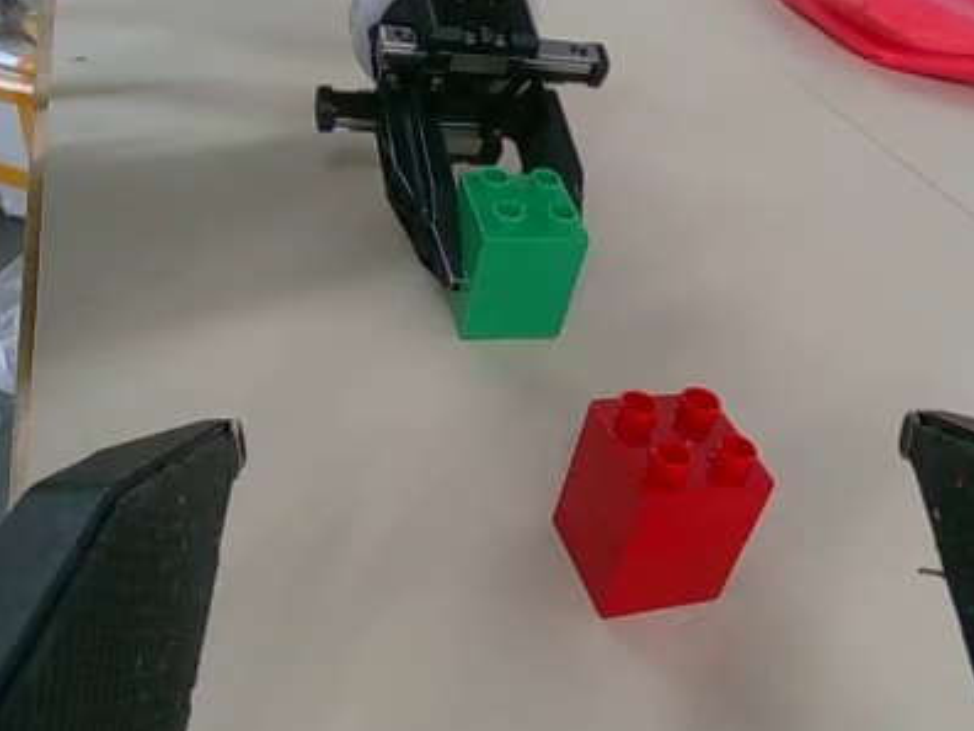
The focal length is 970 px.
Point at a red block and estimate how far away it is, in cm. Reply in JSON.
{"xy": [665, 491], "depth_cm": 19.2}
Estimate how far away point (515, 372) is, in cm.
27.8
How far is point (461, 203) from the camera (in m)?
0.280
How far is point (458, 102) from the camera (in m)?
0.319
